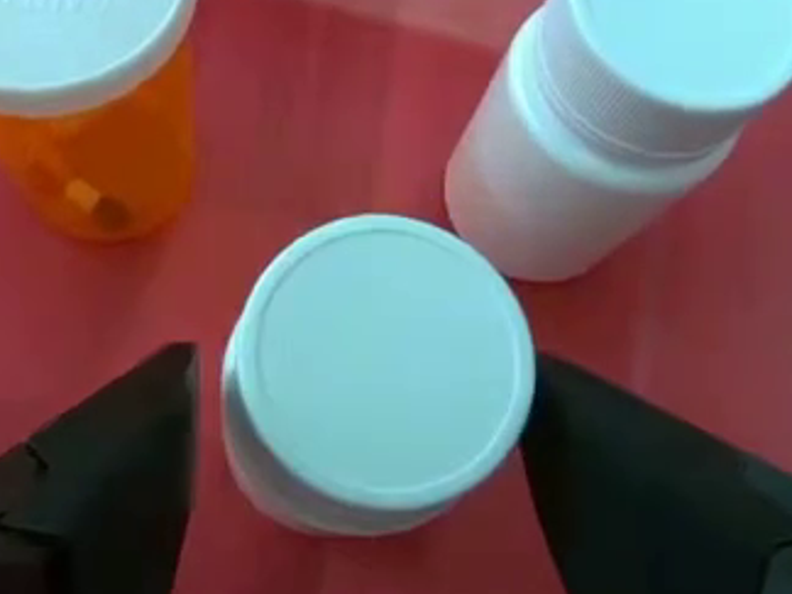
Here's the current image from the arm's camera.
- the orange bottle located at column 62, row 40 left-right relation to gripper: Left
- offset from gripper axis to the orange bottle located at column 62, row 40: 4.3 cm to the left and 4.6 cm up
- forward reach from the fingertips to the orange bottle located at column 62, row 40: 1.6 cm
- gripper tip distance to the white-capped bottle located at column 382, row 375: 1.8 cm
